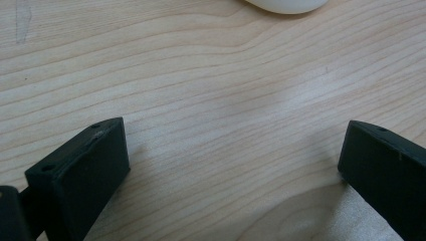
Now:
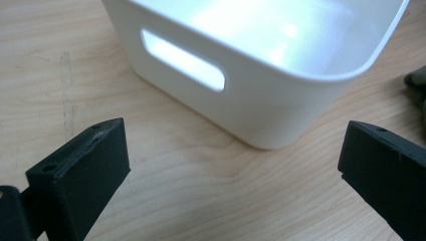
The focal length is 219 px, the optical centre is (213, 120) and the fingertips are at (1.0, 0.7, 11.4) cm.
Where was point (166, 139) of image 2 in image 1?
[148, 5]
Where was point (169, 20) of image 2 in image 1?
out of view
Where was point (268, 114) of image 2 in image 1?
out of view
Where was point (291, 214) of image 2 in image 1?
[319, 90]
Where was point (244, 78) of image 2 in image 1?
out of view
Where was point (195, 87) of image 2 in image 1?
out of view
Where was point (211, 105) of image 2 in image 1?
out of view
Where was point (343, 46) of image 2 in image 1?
out of view
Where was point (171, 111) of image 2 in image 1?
out of view
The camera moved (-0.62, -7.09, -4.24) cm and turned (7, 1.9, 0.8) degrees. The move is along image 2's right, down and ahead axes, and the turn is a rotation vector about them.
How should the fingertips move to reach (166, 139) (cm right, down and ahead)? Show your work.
Match in image 1: (148, 5)
Lens distortion: small
With the camera's turn undone = (148, 5) rotated by (-7, -1.9, -0.8) degrees = (142, 37)
Shift in y = 37 − 139 = -102 px
Pixels from centre = 37 − 120 = -83 px
Depth = (focal length × move down − pixels from centre × move ahead) ÷ shift = (219 × (-7.09) − (-83) × (-4.24)) ÷ (-102) = (-1552.71 − 351.92) ÷ (-102) = -1904.63 ÷ (-102) = 18.7 cm
Right of the camera = (x − centre x) × depth ÷ focal length = (166 − 213) × 18.7 ÷ 219 = -4.0 cm
Down from the camera = (y − centre y) × depth ÷ focal length = (139 − 120) × 18.7 ÷ 219 = 1.6 cm
From the fingertips = (right, down, depth) − fingertips = (-4.0, 1.6, 18.7) − (1.0, 0.7, 11.4) = (-5.0, 0.9, 7.3) cm
If I closed now, would that point be between the fingertips? no
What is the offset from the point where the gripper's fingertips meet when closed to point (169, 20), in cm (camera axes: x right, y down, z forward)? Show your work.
Match in image 1: out of view, so can't triangulate
Depth by eye ≈ 12.1 cm
Right of the camera = (x − centre x) × depth ÷ focal length = (169 − 213) × 12.1 ÷ 219 = -2.4 cm
Down from the camera = (y − centre y) × depth ÷ focal length = (20 − 120) × 12.1 ÷ 219 = -5.5 cm
From the fingertips = (right, down, depth) − fingertips = (-2.4, -5.5, 12.1) − (1.0, 0.7, 11.4) = (-3.4, -6.2, 0.7) cm
If I closed now, would that point be between the fingertips? no
